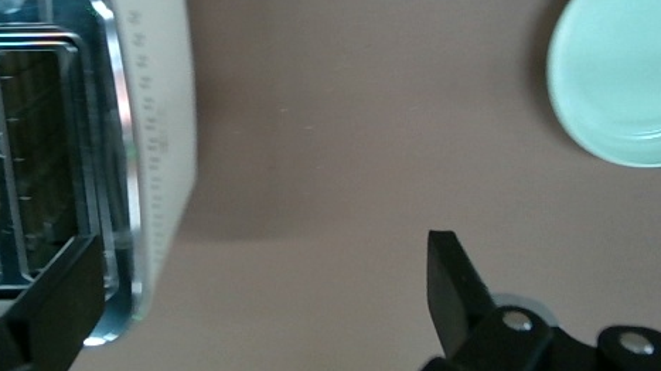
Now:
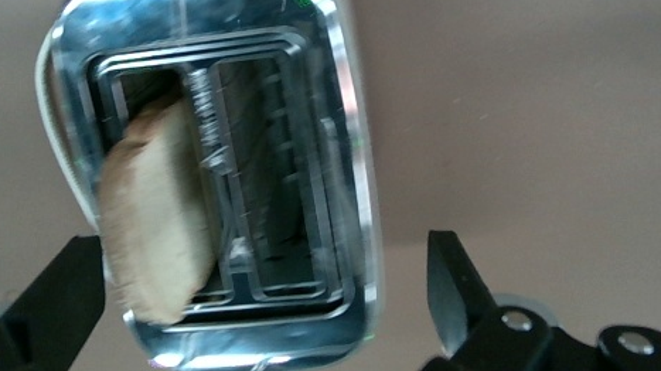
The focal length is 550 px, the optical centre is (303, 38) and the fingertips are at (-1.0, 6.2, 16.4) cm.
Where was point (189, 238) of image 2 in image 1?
out of view
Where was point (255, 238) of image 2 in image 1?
[39, 222]
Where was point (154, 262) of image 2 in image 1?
out of view
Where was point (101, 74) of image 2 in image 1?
out of view
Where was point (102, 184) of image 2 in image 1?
out of view
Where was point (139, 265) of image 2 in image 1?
out of view
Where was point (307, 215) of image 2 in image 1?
[78, 206]
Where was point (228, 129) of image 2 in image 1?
[4, 117]
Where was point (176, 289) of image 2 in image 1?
out of view
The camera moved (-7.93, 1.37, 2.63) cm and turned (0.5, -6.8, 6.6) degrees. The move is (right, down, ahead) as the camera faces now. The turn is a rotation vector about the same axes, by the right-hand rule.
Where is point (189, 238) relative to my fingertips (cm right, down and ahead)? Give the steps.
In image 1: out of view, so can't triangulate
Estimated depth ≈ 29.6 cm
Right of the camera = (x − centre x) × depth ÷ focal length = (189 − 303) × 29.6 ÷ 550 = -6.1 cm
Down from the camera = (y − centre y) × depth ÷ focal length = (238 − 38) × 29.6 ÷ 550 = 10.8 cm
Offset = (right, down, depth) − fingertips = (-6.1, 10.8, 29.6) − (-1.0, 6.2, 16.4) = (-5.1, 4.6, 13.2) cm
Would closing now pinch that exact spot? no
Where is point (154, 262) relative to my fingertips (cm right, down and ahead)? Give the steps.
In image 1: out of view, so can't triangulate
Estimated depth ≈ 26.2 cm
Right of the camera = (x − centre x) × depth ÷ focal length = (154 − 303) × 26.2 ÷ 550 = -7.1 cm
Down from the camera = (y − centre y) × depth ÷ focal length = (262 − 38) × 26.2 ÷ 550 = 10.7 cm
Offset = (right, down, depth) − fingertips = (-7.1, 10.7, 26.2) − (-1.0, 6.2, 16.4) = (-6.1, 4.5, 9.8) cm
Would closing now pinch that exact spot? no
